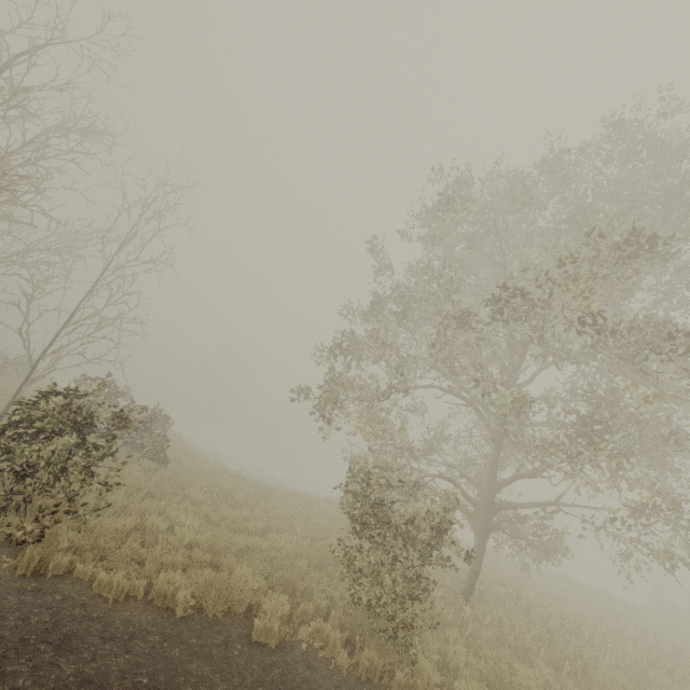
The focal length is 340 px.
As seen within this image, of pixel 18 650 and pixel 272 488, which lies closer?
pixel 18 650

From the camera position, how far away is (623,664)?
29.1 ft

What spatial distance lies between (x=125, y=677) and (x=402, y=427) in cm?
862

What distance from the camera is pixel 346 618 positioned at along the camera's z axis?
6.81 m

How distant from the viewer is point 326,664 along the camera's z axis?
577cm

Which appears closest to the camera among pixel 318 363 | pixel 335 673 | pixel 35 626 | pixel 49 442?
pixel 35 626

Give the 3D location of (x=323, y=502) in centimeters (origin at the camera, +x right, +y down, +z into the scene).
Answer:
(-103, 775, 1692)

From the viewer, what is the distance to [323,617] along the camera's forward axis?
23.8 ft

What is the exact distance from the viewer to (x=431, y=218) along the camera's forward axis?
11.1 metres

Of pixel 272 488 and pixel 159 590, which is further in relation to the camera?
pixel 272 488

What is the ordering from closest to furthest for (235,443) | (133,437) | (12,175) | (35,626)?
(35,626) → (12,175) → (133,437) → (235,443)

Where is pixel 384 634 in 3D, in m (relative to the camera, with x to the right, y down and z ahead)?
(0.70, 5.15, 6.13)

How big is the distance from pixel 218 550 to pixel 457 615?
5669 millimetres

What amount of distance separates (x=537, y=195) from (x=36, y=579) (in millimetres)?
13978

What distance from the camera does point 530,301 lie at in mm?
6965

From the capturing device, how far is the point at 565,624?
10859mm

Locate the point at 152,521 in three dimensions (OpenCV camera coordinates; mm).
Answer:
(-4264, 3906, 7645)

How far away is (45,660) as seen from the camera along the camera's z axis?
4.08 meters

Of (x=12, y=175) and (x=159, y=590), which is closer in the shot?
(x=159, y=590)

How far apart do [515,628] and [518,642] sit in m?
0.71

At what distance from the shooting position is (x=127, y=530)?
729 centimetres
